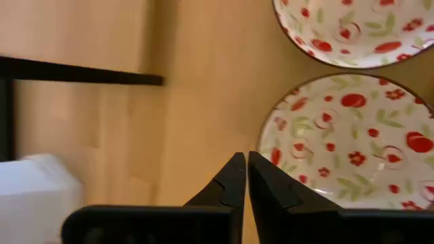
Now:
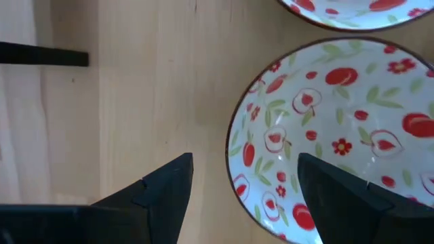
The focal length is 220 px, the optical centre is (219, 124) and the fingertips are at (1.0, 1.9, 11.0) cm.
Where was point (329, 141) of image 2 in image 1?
[346, 153]
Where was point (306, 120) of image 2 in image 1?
[326, 134]
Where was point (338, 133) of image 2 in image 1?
[353, 147]
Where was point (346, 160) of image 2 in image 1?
[361, 170]
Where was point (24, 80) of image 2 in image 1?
[119, 96]
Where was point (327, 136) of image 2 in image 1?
[344, 148]
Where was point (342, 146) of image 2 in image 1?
[358, 158]
